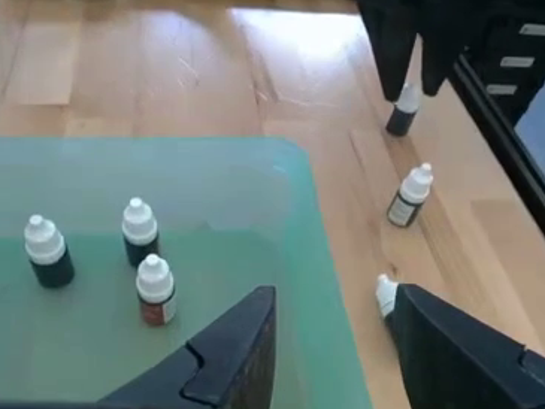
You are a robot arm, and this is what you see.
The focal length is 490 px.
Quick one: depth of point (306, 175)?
About 25.5 cm
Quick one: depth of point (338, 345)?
About 20.7 cm
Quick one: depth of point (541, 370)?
About 6.4 cm
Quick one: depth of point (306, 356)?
About 25.6 cm
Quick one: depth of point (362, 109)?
About 40.7 cm
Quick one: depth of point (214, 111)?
About 37.8 cm
